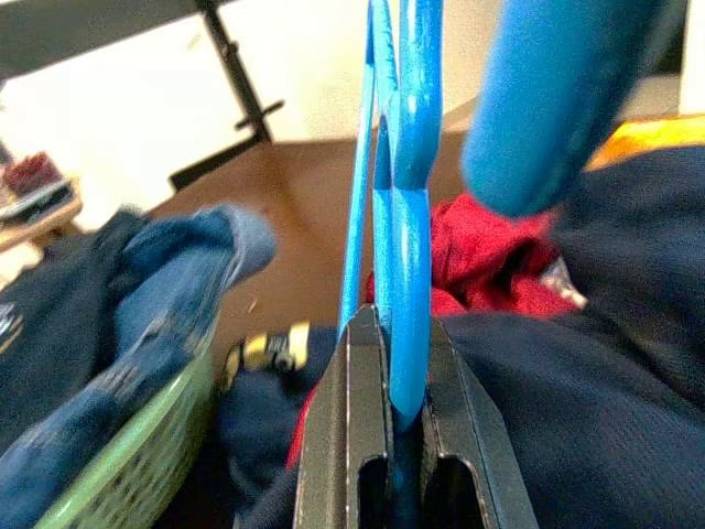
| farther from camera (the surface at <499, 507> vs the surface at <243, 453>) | The surface at <243, 453>. |
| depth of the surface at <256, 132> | 41.1 inches. |
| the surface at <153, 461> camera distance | 8.9 inches. |
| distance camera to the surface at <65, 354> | 8.3 inches. |
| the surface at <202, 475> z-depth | 10.1 inches. |
